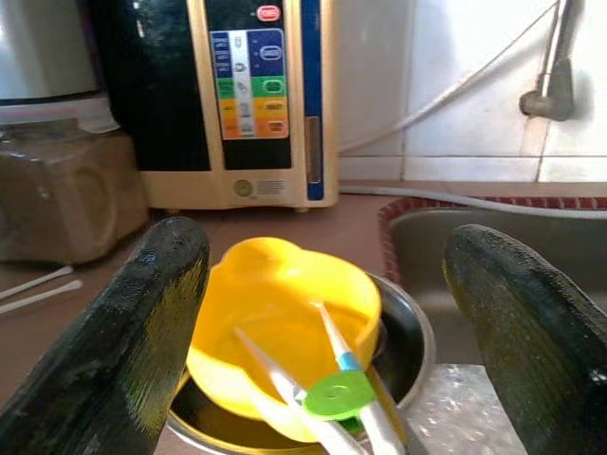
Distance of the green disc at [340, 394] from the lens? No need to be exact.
0.14 metres.

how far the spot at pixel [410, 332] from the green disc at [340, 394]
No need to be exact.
0.10 metres.

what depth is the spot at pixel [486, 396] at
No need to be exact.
0.17 metres.

